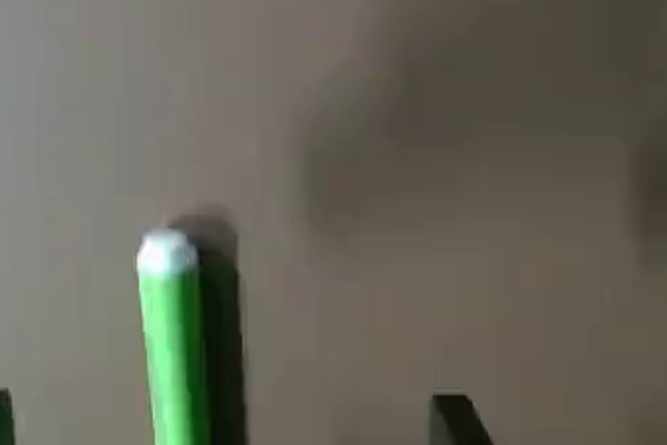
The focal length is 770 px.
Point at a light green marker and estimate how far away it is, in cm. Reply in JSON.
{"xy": [169, 404], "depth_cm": 20.0}
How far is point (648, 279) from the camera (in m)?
0.193
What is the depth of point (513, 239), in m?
0.192
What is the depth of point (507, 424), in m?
0.208
